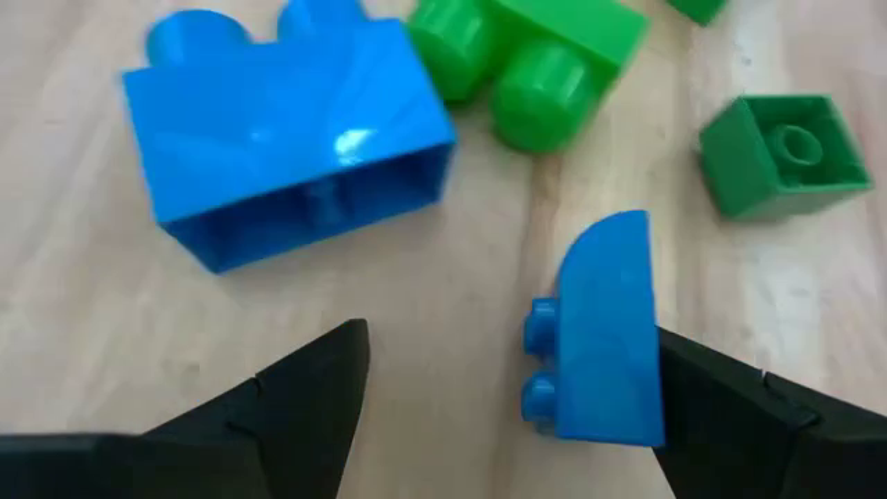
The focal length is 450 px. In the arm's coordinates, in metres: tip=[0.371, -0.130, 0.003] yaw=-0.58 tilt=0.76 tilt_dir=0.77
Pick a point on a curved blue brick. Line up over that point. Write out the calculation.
Curved blue brick: at (603, 333)
Where the gripper would land: (475, 342)
Gap right in the image ~ 0.013 m
Gap up in the image ~ -0.006 m
Image right, in the arm's axes = (cos(yaw), sin(yaw)) = (cos(-0.58), sin(-0.58)) = (0.836, -0.548)
Image up, in the arm's axes = (-sin(yaw), cos(yaw)) = (0.548, 0.836)
Move = gap right * image right + gap up * image up = 0.013 * (0.836, -0.548) + (-0.006) * (0.548, 0.836) = (0.008, -0.012) m
New position = tip + move = (0.371, -0.130) + (0.008, -0.012) = (0.379, -0.142) m
Length of the move = sqrt(0.008**2 + (-0.012)**2) = 0.014 m
Lined up before the move (within 0.02 m)? 0.014 < 0.02, so yes
